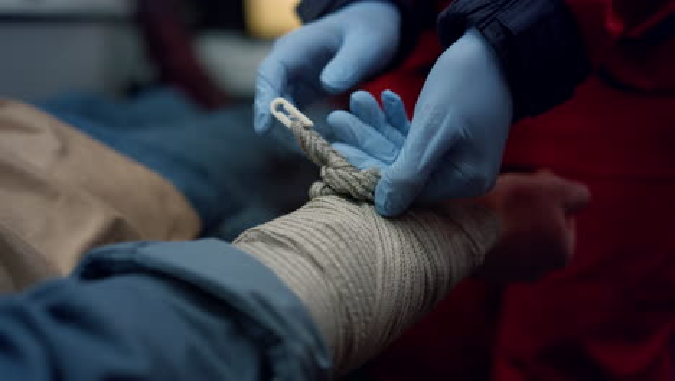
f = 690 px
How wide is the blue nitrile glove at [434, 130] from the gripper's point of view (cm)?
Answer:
9.5
